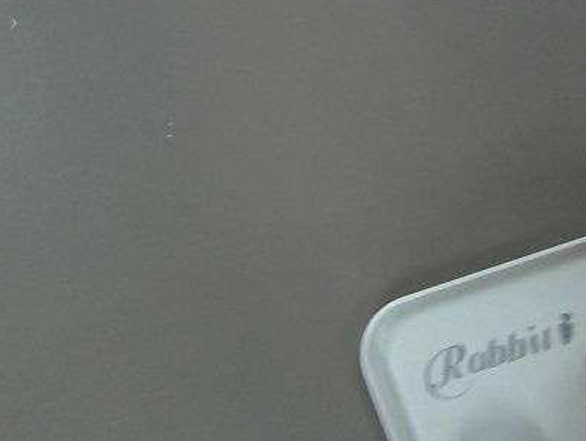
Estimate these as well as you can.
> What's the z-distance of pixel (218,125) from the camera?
0.413 m
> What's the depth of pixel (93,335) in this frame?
0.430 m
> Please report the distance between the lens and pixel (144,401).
0.424 m
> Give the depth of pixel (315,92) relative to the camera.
0.402 m
